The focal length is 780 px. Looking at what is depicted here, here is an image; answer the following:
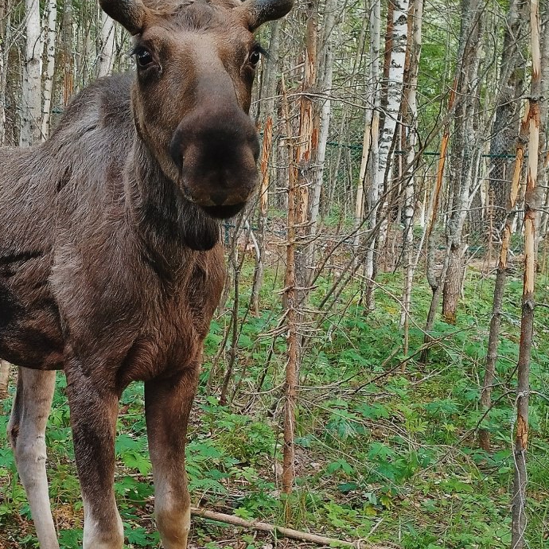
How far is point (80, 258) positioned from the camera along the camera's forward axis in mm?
3546

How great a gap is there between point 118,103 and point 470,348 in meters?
6.16

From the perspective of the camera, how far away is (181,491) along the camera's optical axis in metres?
3.83

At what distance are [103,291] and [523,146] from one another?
2.11m

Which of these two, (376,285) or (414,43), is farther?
(414,43)

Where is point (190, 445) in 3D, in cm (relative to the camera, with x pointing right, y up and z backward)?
(-67, -137, -614)

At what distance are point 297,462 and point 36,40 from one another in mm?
4773

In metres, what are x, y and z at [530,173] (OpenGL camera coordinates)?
(1.10, 0.43, -3.46)

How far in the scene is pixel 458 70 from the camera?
850 centimetres

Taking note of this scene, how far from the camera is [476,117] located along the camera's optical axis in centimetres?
1155

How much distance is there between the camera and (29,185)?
4.13 meters

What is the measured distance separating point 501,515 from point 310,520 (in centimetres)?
132

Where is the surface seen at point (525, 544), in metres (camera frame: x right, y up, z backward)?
(1.44, -1.56, -4.50)

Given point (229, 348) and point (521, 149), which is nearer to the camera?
point (521, 149)

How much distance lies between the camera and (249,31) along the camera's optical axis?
3.35 metres

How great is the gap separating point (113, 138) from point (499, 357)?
6.19 m

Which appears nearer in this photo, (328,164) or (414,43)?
(414,43)

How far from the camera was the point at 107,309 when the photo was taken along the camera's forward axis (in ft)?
11.2

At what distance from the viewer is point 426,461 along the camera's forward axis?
6.28 metres

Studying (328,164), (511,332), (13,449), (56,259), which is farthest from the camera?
(328,164)

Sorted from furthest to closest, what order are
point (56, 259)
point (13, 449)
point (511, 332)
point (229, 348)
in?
point (511, 332)
point (229, 348)
point (13, 449)
point (56, 259)

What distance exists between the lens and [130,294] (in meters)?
3.41

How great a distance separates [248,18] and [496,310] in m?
3.23
